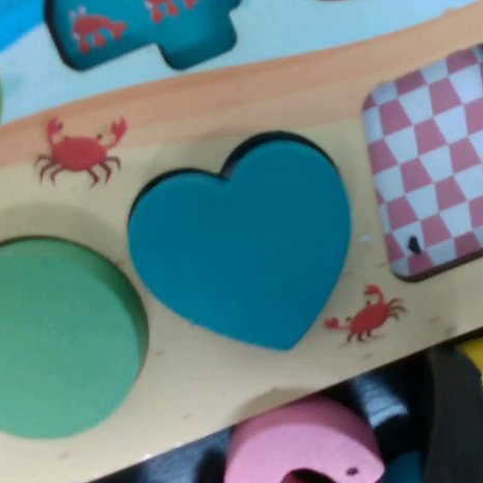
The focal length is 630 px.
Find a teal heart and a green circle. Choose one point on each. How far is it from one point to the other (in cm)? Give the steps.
Teal heart: at (241, 243), depth ≈ 10.3 cm
Green circle: at (49, 337), depth ≈ 10.6 cm
Offset in the image plane ≈ 3.5 cm
Depth offset = 10.6 - 10.3 = 0.3 cm
Distance = sqrt(offset in the image plane^2 + depth offset^2) = sqrt(3.5^2 + 0.3^2) = 3.5 cm
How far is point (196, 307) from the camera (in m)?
0.106
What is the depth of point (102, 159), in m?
0.105
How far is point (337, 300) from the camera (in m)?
0.112
